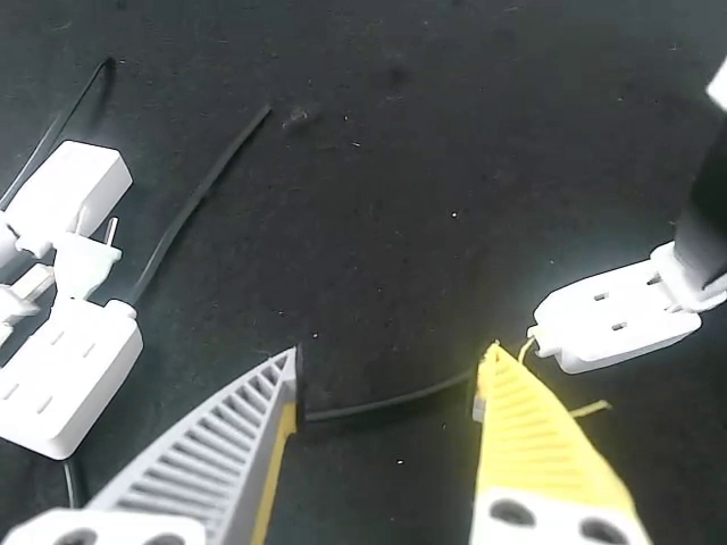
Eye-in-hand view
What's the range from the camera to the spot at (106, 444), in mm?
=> Approx. 179 millimetres.
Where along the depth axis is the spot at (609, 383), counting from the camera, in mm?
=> Approx. 184 millimetres.
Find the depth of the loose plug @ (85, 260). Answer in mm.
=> Approx. 204 millimetres.
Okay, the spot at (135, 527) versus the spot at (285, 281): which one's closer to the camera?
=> The spot at (135, 527).
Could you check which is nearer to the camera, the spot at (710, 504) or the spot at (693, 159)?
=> The spot at (710, 504).
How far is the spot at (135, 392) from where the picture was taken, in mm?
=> Approx. 188 millimetres.
